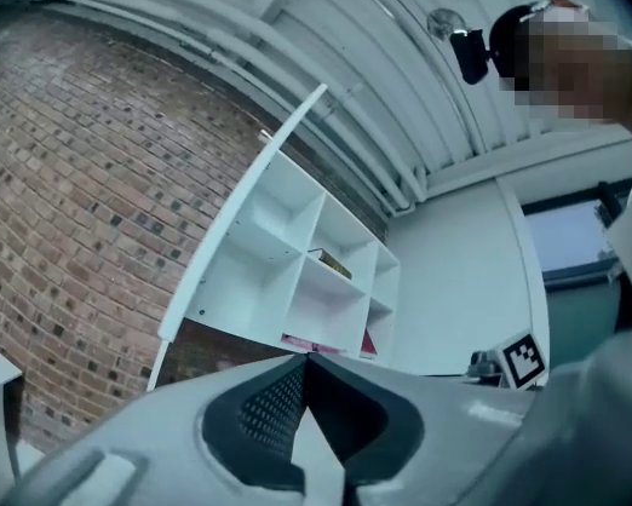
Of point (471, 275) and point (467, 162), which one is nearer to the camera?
point (471, 275)

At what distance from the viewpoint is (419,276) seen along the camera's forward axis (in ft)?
4.35

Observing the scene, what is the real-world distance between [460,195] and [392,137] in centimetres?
77.1

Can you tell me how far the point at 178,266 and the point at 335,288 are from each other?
70.6 cm

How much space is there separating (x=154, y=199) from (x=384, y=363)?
1.34 meters

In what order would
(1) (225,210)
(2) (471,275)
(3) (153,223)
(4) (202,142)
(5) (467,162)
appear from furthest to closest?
(5) (467,162), (2) (471,275), (4) (202,142), (3) (153,223), (1) (225,210)

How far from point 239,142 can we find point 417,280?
1.53 meters

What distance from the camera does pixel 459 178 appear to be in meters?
1.28

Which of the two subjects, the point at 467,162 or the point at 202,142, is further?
the point at 467,162

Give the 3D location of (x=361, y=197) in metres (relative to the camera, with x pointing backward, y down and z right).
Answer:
(-1.583, -0.493, 0.404)

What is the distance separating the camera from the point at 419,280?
1.31m

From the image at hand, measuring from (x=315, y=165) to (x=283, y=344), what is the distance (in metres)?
1.19

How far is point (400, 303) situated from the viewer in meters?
1.34

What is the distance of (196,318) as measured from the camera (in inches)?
14.93

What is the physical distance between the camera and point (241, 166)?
880 mm

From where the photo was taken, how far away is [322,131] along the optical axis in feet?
3.81

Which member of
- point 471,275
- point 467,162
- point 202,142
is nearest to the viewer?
point 202,142

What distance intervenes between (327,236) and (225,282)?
0.63 metres

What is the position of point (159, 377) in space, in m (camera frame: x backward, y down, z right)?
(-0.467, 0.462, -0.589)

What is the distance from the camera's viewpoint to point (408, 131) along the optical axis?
1.27 metres

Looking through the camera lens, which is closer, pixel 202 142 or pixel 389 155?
pixel 202 142

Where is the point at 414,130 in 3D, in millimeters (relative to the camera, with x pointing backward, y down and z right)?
(-1251, -1008, 804)

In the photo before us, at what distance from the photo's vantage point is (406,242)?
1.57 meters
